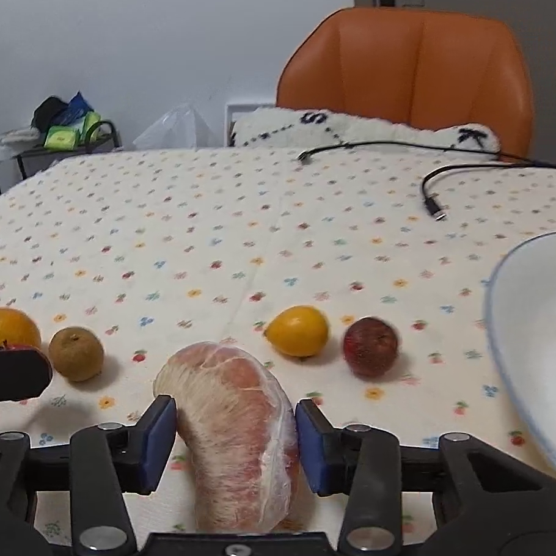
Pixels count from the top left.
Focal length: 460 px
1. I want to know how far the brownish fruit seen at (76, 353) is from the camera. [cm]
20.2 cm
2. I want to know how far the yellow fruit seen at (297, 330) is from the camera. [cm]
20.5 cm
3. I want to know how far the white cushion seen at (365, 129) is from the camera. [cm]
70.9 cm
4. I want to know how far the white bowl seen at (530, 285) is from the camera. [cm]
19.2 cm
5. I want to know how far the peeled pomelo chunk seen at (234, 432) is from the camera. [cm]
12.0 cm
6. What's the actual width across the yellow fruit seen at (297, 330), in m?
0.026 m
